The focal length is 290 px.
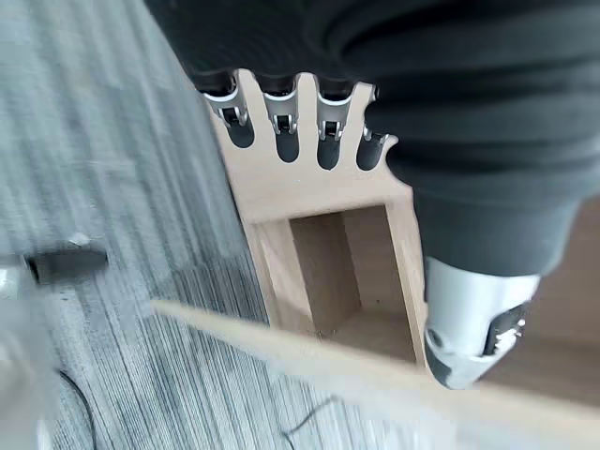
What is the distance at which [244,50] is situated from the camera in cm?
7.0

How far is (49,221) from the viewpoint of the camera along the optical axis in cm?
51.8

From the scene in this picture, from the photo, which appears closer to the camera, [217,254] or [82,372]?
[82,372]

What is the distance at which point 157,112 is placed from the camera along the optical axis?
2.158 feet

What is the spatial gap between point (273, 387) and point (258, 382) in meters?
0.056

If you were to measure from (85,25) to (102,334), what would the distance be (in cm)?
60.5

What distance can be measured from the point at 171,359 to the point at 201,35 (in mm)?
703

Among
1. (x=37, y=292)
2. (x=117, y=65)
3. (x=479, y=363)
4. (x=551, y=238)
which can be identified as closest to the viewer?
(x=551, y=238)

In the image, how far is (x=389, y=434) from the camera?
116.5 centimetres

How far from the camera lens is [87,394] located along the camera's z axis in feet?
1.765

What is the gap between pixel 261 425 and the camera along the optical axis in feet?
2.574

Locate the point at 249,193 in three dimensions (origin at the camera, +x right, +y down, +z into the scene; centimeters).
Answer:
(-14.0, -11.9, 72.2)

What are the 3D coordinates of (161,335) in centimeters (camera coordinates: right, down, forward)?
(-31.2, 20.2, 63.2)

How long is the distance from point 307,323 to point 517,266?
0.803 metres

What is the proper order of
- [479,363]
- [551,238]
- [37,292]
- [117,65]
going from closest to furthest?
[551,238] → [479,363] → [37,292] → [117,65]

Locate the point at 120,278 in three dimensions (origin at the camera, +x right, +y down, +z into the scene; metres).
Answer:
(-0.373, 0.075, 0.588)

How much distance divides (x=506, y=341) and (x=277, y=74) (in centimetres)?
9.4

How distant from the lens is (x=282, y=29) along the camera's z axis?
6.1 cm

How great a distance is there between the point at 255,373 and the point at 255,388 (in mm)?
39

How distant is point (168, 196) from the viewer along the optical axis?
2.171ft

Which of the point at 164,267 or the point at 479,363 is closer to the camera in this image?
the point at 479,363

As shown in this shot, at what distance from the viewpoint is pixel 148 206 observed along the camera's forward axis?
63.1cm
